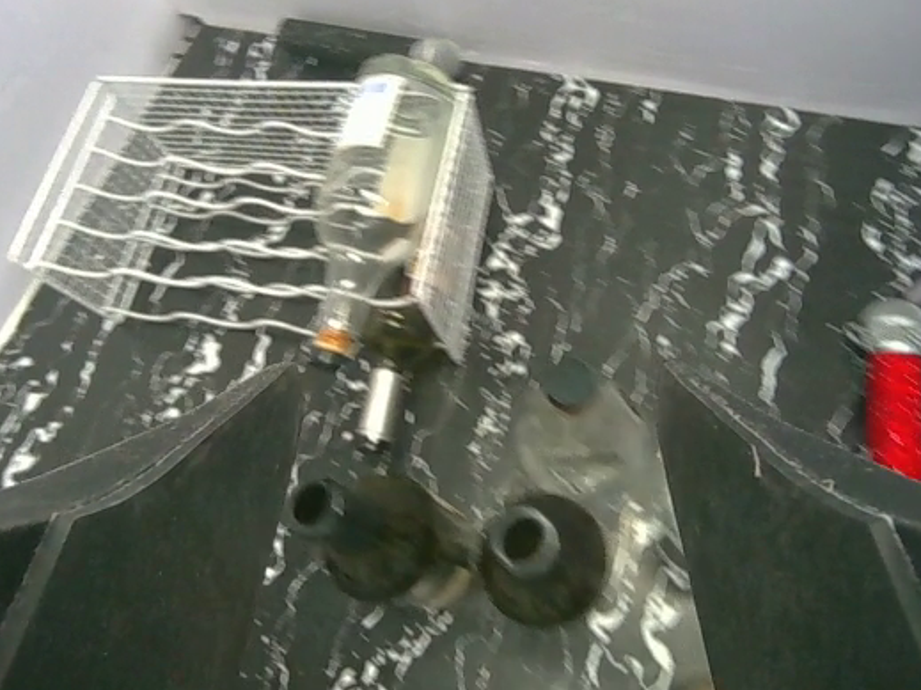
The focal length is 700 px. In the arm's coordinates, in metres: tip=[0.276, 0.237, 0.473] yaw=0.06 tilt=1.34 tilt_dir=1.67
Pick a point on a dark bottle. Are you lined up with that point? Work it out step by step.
Dark bottle: pixel (543, 559)
Where the gripper would land if lowered vertically: (546, 512)
Error right in the picture ≈ -0.002 m
Error up in the picture ≈ -0.019 m
Picture right, in the arm's axes = (cos(yaw), sin(yaw)) = (cos(0.06), sin(0.06)) = (0.998, 0.060)
Picture up, in the arm's axes = (-sin(yaw), cos(yaw)) = (-0.060, 0.998)
Move = error right × picture right + error up × picture up = -0.002 × (0.998, 0.060) + (-0.019) × (-0.060, 0.998) = (-0.001, -0.019) m
Target = tip + move = (0.276, 0.237) + (-0.001, -0.019) = (0.275, 0.218) m
Length of the move = √((-0.001)² + (-0.019)²) = 0.019 m
Lined up (within 0.02 m)? 0.019 < 0.02, so yes
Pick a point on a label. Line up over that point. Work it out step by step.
Label: pixel (366, 121)
Where the gripper would land if lowered vertically: (546, 512)
Error right in the picture ≈ -0.134 m
Error up in the picture ≈ 0.307 m
Picture right, in the arm's axes = (cos(yaw), sin(yaw)) = (cos(0.06), sin(0.06)) = (0.998, 0.060)
Picture up, in the arm's axes = (-sin(yaw), cos(yaw)) = (-0.060, 0.998)
Move = error right × picture right + error up × picture up = -0.134 × (0.998, 0.060) + 0.307 × (-0.060, 0.998) = (-0.152, 0.298) m
Target = tip + move = (0.276, 0.237) + (-0.152, 0.298) = (0.124, 0.535) m
Length of the move = √((-0.152)² + 0.298²) = 0.335 m
Lined up before the move (within 0.02 m)? 0.335 ≥ 0.02, so no
